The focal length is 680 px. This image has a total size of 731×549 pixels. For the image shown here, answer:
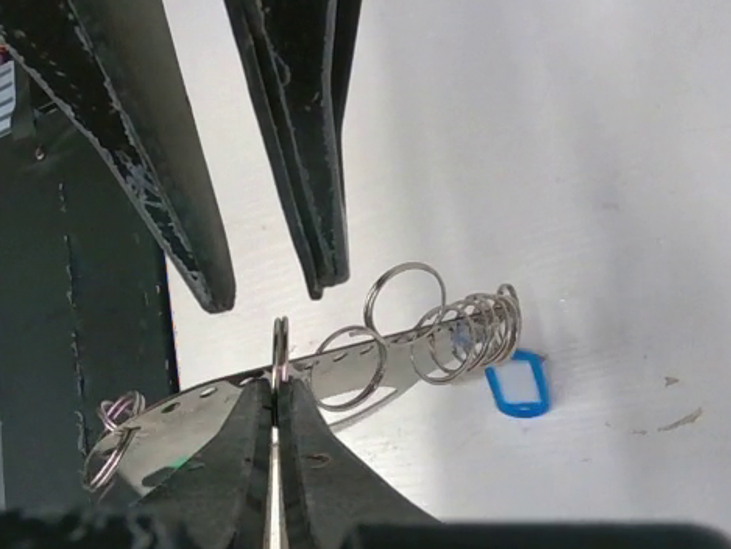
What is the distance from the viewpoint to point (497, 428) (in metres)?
0.303

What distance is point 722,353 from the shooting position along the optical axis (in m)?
0.285

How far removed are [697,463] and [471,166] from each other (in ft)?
0.525

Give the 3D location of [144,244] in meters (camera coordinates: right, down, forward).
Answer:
(-0.131, -0.018, 0.385)

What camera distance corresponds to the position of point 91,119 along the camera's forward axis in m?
0.100

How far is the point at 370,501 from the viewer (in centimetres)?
8.2

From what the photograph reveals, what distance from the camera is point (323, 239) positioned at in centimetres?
12.1

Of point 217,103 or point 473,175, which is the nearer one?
point 473,175

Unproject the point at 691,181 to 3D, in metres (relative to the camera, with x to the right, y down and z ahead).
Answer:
(0.135, -0.038, 0.302)

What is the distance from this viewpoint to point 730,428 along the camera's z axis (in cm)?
27.8

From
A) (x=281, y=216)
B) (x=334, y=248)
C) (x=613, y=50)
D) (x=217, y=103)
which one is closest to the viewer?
(x=334, y=248)

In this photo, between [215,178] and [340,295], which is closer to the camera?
[340,295]

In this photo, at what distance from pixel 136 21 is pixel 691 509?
0.270 meters

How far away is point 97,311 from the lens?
38.6 centimetres

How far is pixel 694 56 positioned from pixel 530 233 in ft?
0.326

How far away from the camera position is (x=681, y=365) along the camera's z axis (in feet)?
0.944

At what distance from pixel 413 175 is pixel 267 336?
0.361 ft

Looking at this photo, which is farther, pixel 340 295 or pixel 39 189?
pixel 39 189

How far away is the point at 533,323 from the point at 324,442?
21.9 cm

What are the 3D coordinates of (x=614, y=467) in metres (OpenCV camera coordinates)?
(0.102, 0.080, 0.287)

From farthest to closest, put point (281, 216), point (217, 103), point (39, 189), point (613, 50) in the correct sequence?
point (39, 189)
point (217, 103)
point (281, 216)
point (613, 50)

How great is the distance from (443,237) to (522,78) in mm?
84

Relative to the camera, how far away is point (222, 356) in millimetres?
353
